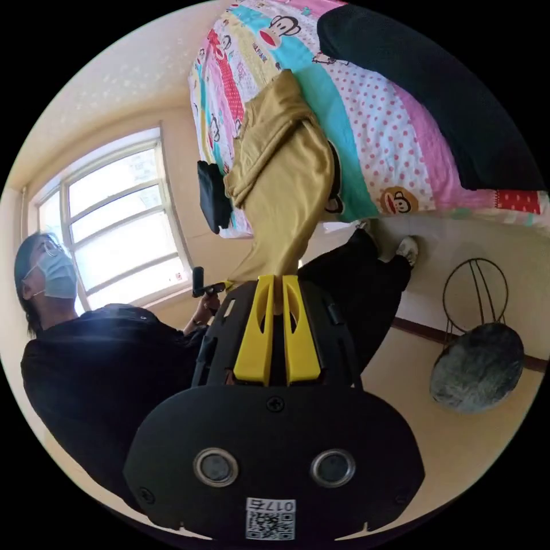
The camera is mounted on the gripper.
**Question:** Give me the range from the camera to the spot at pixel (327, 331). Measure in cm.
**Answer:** 7.5 cm

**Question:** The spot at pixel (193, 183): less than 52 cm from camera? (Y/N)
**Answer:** N

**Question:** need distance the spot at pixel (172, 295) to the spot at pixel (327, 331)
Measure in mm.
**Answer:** 1499 mm

